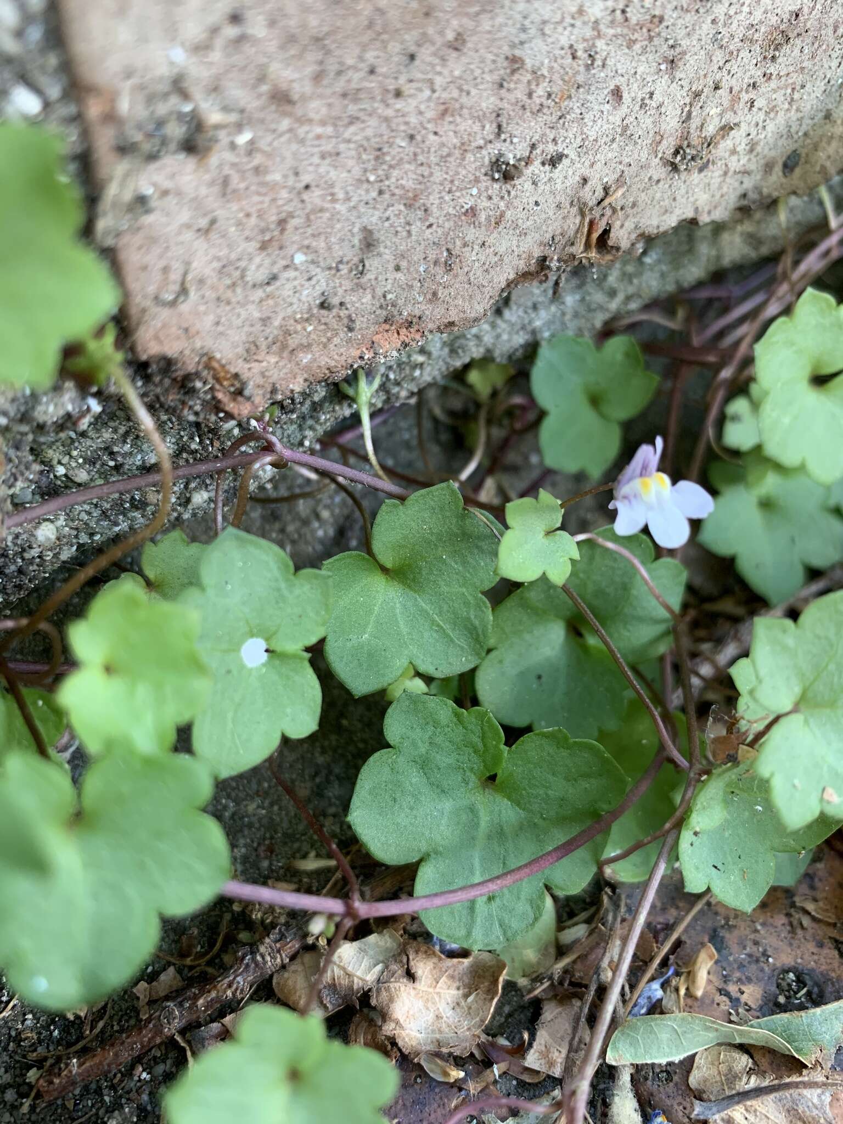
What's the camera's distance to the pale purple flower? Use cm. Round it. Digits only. 17
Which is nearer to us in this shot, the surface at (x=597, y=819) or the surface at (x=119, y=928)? surface at (x=119, y=928)
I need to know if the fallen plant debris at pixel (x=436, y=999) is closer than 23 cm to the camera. Yes.
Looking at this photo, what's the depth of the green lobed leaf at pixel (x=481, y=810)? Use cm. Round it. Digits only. 14
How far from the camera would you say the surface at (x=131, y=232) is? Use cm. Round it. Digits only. 12
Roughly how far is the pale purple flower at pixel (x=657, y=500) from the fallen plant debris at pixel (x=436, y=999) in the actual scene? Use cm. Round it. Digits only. 7
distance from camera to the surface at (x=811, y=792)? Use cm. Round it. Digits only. 13
